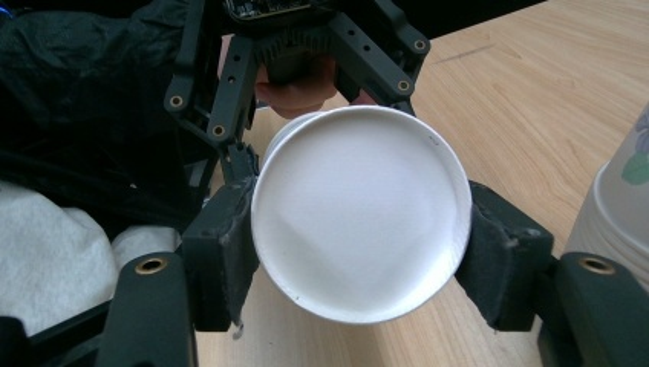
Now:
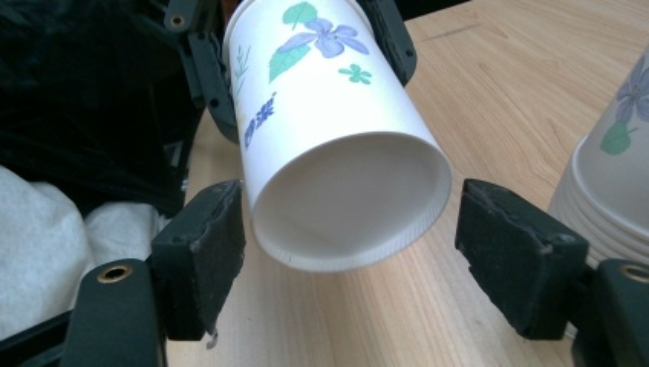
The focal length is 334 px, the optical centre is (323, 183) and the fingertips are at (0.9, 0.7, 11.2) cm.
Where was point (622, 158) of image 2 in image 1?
[643, 188]
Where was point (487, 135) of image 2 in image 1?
[505, 156]
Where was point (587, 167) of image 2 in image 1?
[608, 194]
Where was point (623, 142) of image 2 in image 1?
[645, 174]
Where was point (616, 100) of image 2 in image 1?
[635, 130]
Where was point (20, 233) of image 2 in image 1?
[54, 257]
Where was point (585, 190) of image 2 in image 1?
[606, 215]
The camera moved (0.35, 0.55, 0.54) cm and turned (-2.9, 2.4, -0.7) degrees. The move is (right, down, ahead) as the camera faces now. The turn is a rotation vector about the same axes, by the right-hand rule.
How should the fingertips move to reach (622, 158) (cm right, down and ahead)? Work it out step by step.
Same point in image 1: (643, 188)
Lens distortion: small
Corrected for the turn = (643, 188) rotated by (2.9, -2.4, 0.7) degrees = (617, 175)
Disparity in y = 175 − 158 = 17 px
Pixels from centre = 175 − 183 = -8 px
Depth = (focal length × move down − pixels from centre × move ahead) / disparity = (334 × 0.55 − (-8) × 0.54) / 17 = (183.7 − (-4.32)) / 17 = 188.02 / 17 = 11.1 cm
Right of the camera = (x − centre x) × depth / focal length = (622 − 323) × 11.1 / 334 = 9.9 cm
Down from the camera = (y − centre y) × depth / focal length = (158 − 183) × 11.1 / 334 = -0.8 cm
From the fingertips = (right, down, depth) − fingertips = (9.9, -0.8, 11.1) − (0.9, 0.7, 11.2) = (9.0, -1.5, -0.1) cm
Would the fingertips close on that exact spot? no
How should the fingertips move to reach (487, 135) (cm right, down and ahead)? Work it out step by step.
Same point in image 1: (505, 156)
Lens distortion: small
Corrected for the turn = (505, 156) rotated by (2.9, -2.4, 0.7) degrees = (489, 142)
Disparity in y = 142 − 135 = 7 px, too small to triangulate
Depth ≈ 30.2 cm
Right of the camera = (x − centre x) × depth / focal length = (487 − 323) × 30.2 / 334 = 14.8 cm
Down from the camera = (y − centre y) × depth / focal length = (135 − 183) × 30.2 / 334 = -4.3 cm
From the fingertips = (right, down, depth) − fingertips = (14.8, -4.3, 30.2) − (0.9, 0.7, 11.2) = (13.9, -5.0, 19.0) cm
Would the fingertips close on that exact spot? no
